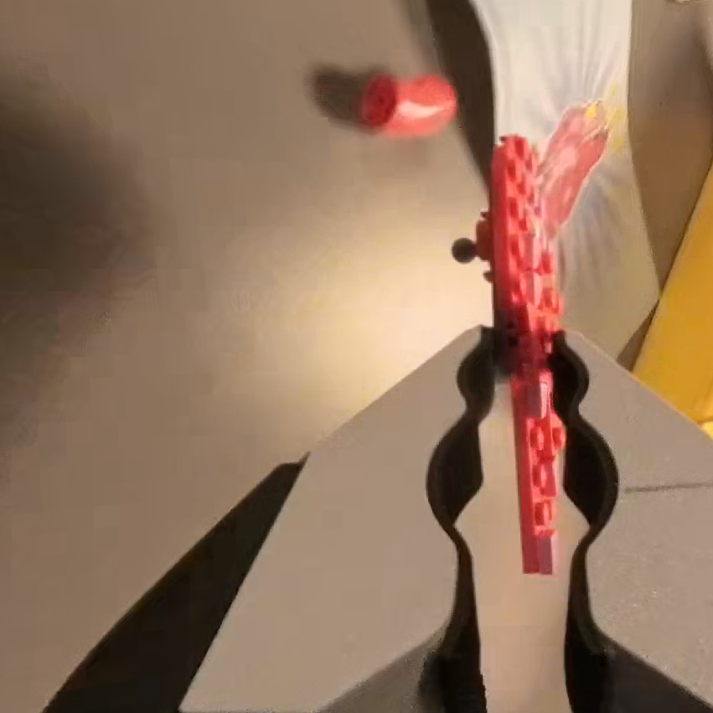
Depth order question: does the grey table @ (70, 28) come after the flat red studded plate assembly @ (527, 288) going away from the camera? Yes or no?
Answer: Yes
is the spot at pixel (524, 233) nearer to camera compared to the spot at pixel (684, 705)
Yes or no?
Answer: No
Between the spot at pixel (174, 368) and the spot at pixel (384, 447), which is nearer the lens?
Answer: The spot at pixel (384, 447)
Depth comparison between the spot at pixel (653, 380) and the spot at pixel (653, 470): which is farther?
Answer: The spot at pixel (653, 380)
Please give distance of the spot at pixel (524, 233) from the flat red studded plate assembly @ (527, 288).
Answer: 0.5 inches
